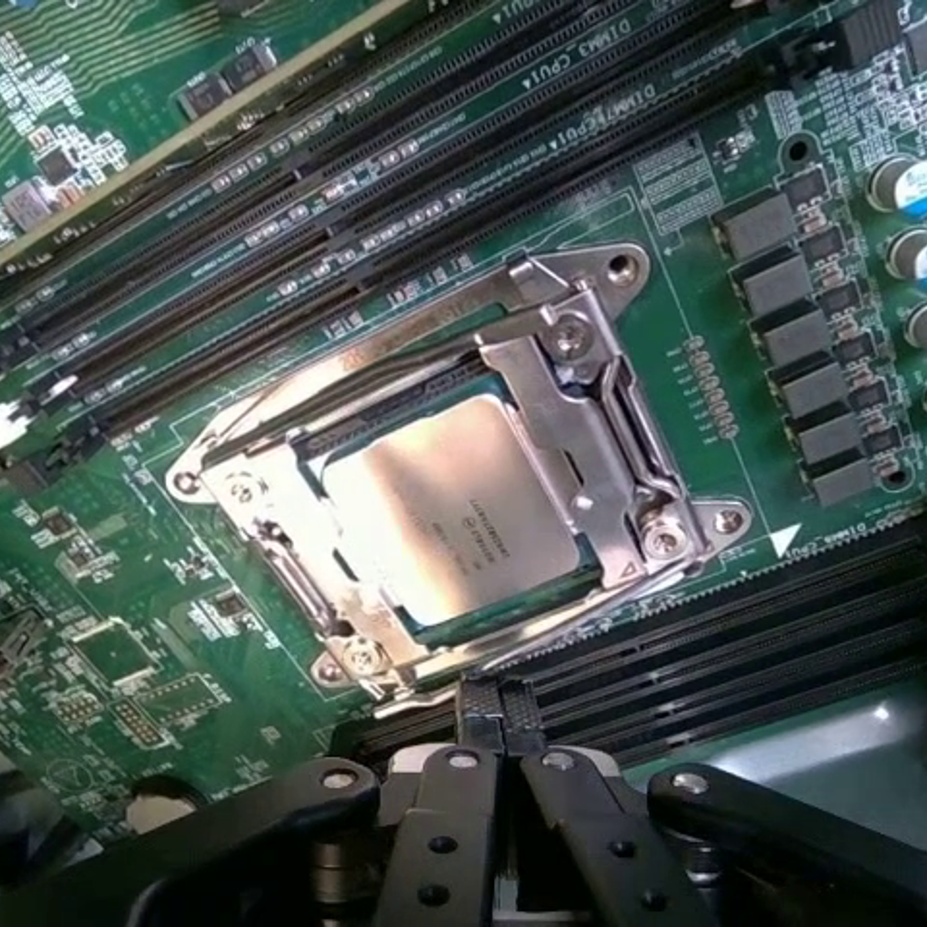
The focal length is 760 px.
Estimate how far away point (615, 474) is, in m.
0.141
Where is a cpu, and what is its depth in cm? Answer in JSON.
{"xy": [464, 512], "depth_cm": 14.5}
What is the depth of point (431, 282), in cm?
13.3
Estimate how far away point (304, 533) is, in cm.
15.1
